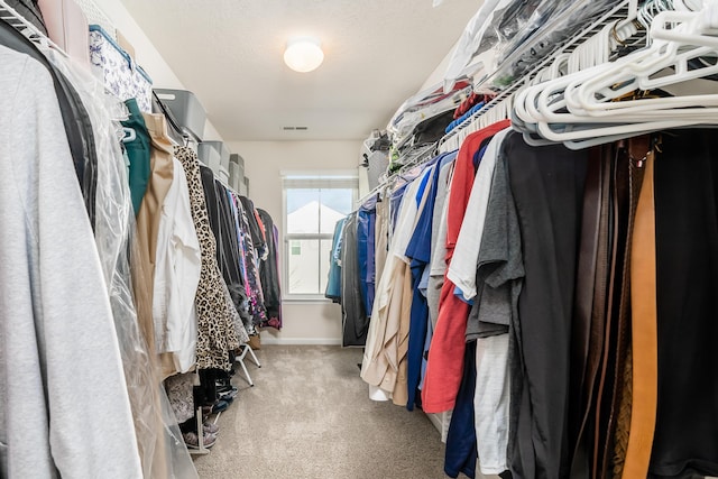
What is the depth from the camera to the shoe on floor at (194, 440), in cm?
163.8
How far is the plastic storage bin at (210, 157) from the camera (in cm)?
200.8
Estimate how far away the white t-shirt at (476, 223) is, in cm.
69.4
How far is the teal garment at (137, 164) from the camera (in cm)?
89.1
